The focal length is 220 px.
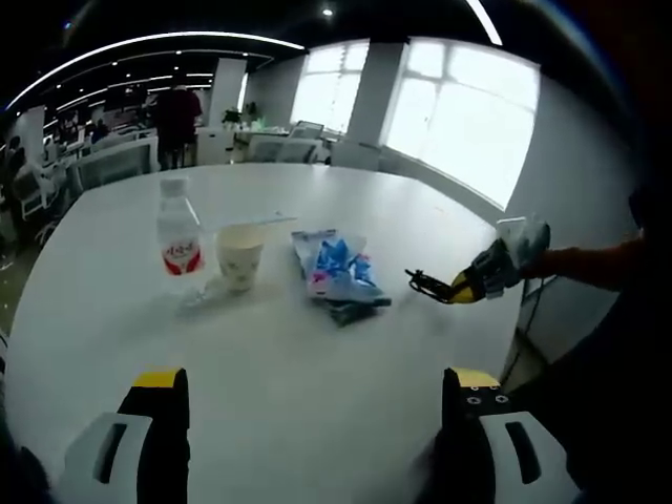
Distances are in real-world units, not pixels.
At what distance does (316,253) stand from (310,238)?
4.8 cm

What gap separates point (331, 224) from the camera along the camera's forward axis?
529 millimetres

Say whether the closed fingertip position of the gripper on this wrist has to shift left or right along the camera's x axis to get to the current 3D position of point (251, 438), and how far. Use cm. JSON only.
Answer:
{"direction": "left", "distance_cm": 7.6}

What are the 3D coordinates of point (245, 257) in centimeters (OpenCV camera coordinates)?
(-11.0, -1.1, 28.5)

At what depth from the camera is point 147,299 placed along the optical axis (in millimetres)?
263

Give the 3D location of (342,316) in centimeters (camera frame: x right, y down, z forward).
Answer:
(2.3, 7.4, 32.2)

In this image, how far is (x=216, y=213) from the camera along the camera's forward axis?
48.2 centimetres

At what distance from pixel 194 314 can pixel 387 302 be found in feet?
0.973

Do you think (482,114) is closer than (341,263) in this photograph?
No

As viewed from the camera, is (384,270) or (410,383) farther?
(384,270)

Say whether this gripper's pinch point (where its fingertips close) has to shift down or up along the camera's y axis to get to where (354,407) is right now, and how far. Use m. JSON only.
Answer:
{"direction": "down", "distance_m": 0.113}

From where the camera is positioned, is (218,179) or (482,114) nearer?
(218,179)

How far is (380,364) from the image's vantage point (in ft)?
0.882

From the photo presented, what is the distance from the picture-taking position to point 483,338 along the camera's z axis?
0.327 meters

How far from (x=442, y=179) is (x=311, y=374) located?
2572 mm

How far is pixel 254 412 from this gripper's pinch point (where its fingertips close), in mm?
149

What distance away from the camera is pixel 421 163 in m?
2.307

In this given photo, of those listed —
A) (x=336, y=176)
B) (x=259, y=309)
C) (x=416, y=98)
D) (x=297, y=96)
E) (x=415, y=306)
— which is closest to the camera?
(x=259, y=309)

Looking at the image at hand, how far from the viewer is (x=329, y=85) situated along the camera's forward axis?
2.963 m

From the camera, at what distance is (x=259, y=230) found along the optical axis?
316 millimetres

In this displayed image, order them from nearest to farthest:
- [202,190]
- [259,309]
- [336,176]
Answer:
[259,309], [202,190], [336,176]

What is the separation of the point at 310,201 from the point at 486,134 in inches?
91.51

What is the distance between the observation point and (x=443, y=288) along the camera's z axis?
0.351 meters

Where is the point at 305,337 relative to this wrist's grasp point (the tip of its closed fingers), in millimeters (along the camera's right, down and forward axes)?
(-27, 44, 160)

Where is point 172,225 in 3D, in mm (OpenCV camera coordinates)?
(-168, -45, 198)

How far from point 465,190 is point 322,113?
2.825 meters

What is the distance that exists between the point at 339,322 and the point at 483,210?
230.5 centimetres
